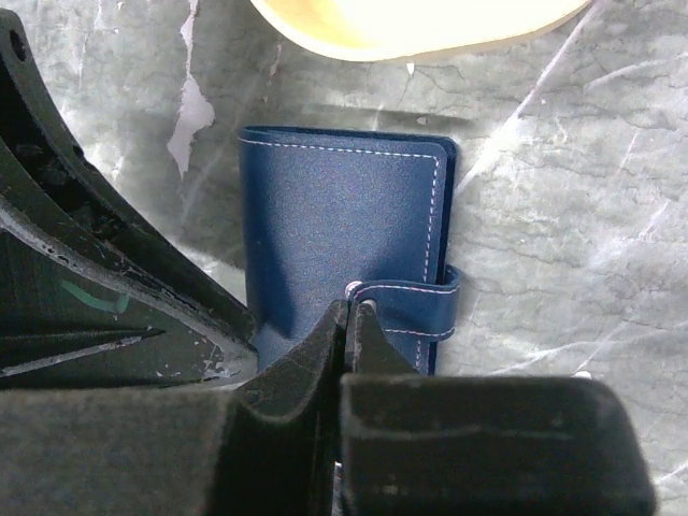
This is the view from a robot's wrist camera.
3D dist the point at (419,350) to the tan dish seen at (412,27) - 4.2 in
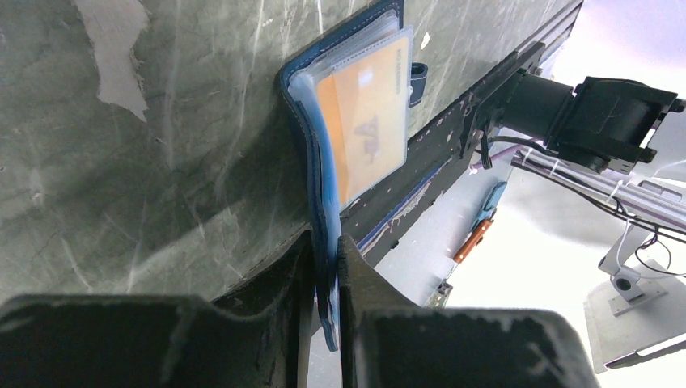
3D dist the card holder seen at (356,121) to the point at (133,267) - 4.7 in
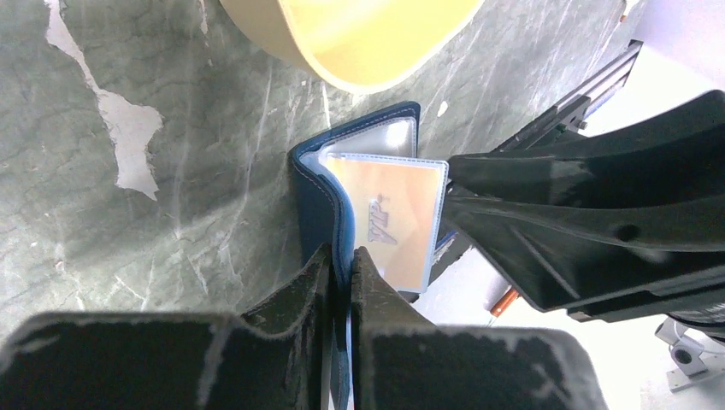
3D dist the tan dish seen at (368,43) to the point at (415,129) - 3.6 in
